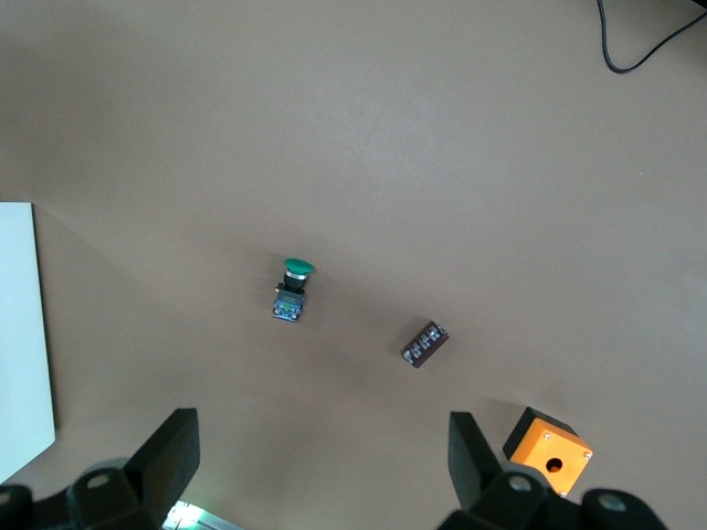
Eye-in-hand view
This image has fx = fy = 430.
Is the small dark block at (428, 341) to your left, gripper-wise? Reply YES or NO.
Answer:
NO
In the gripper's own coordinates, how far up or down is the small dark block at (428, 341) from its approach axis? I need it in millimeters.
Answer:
Down 84 millimeters
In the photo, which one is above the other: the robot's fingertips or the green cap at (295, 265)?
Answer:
The green cap at (295, 265)
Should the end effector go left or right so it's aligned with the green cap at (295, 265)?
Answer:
Left
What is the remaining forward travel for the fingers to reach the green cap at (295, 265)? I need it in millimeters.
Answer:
Roughly 393 millimeters
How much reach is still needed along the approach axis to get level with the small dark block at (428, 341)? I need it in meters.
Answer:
Roughly 0.390 meters
